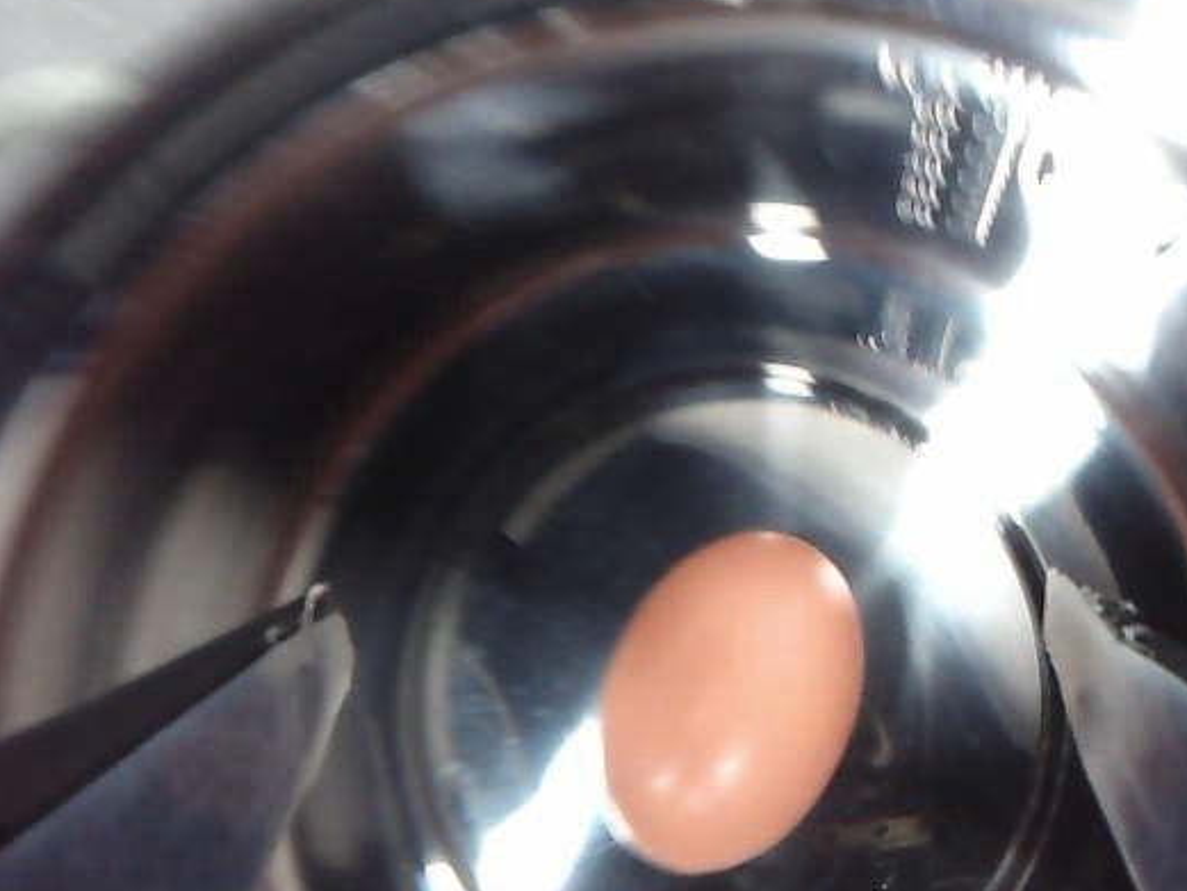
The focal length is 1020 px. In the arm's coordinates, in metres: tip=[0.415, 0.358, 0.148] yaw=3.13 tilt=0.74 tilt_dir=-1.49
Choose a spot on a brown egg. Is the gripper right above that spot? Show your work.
Brown egg: pixel (730, 689)
Spot straight below the gripper: (722, 657)
Offset right in the image ≈ 0.001 m
Offset up in the image ≈ -0.005 m
Image right, in the arm's axes = (cos(yaw), sin(yaw)) = (cos(3.13), sin(3.13)) = (-1.000, 0.012)
Image up, in the arm's axes = (-sin(yaw), cos(yaw)) = (-0.012, -1.000)
Move = offset right × image right + offset up × image up = 0.001 × (-1.000, 0.012) + (-0.005) × (-0.012, -1.000) = (-0.001, 0.005) m
Goal = tip + move = (0.415, 0.358) + (-0.001, 0.005) = (0.414, 0.363) m
Length of the move = √((-0.001)² + 0.005²) = 0.005 m
Lined up (within 0.02 m)? 0.005 < 0.02, so yes
